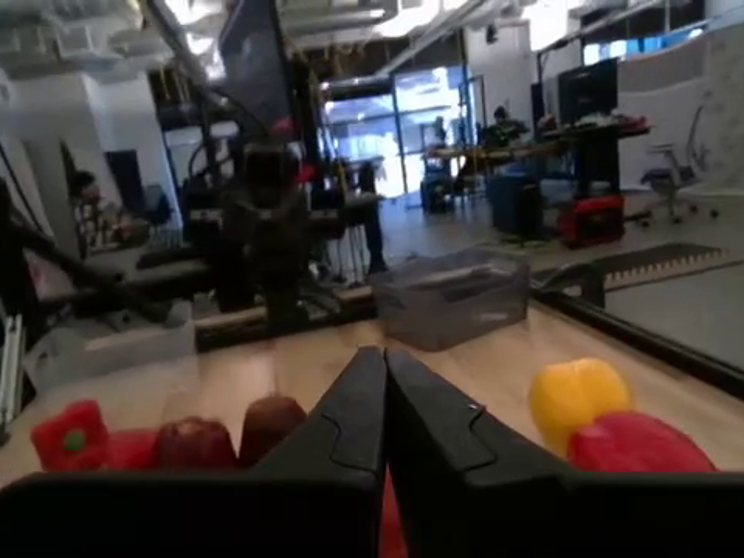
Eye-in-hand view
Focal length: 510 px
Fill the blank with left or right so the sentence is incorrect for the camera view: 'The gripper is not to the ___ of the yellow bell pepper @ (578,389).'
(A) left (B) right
A
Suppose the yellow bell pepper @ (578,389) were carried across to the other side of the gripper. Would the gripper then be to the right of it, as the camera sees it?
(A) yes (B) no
A
